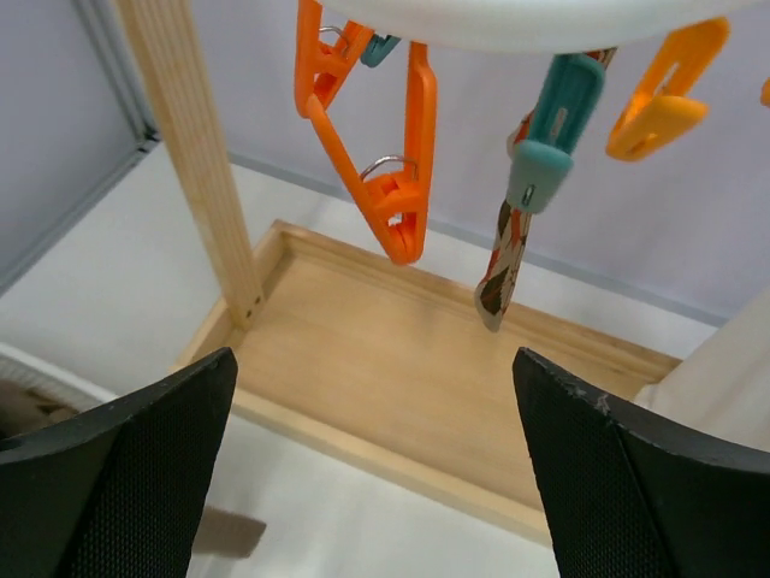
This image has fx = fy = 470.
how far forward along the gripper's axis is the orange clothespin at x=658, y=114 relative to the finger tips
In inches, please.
~1.8 inches
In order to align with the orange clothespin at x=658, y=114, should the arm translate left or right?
Right
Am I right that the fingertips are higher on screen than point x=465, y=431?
Yes
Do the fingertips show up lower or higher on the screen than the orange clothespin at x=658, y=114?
Lower
